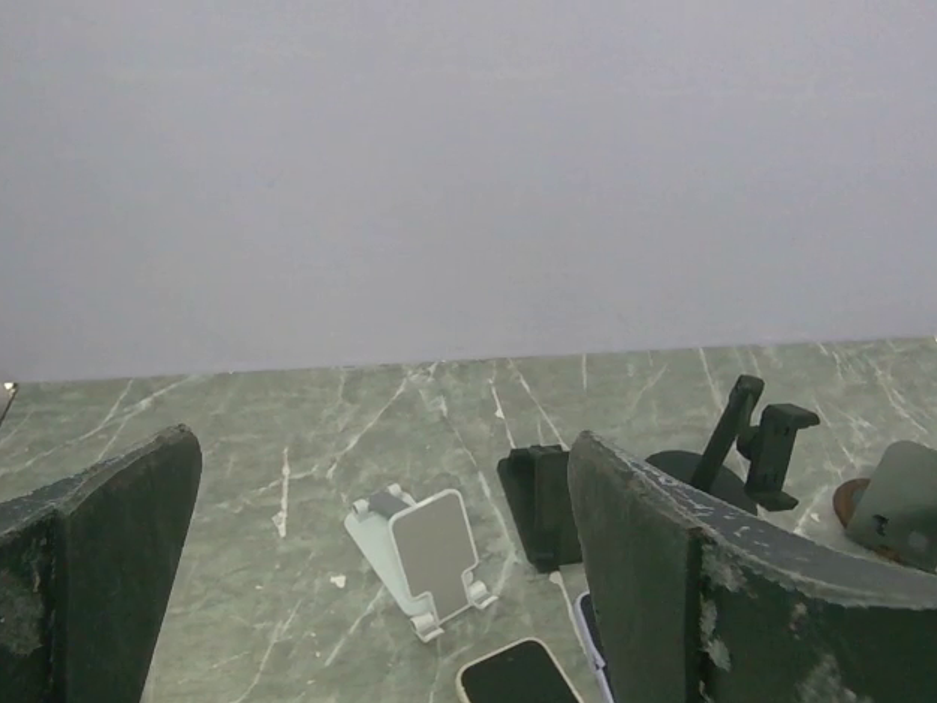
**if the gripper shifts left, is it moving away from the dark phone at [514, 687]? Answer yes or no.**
Yes

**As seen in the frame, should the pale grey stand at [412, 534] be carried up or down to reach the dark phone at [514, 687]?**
Down

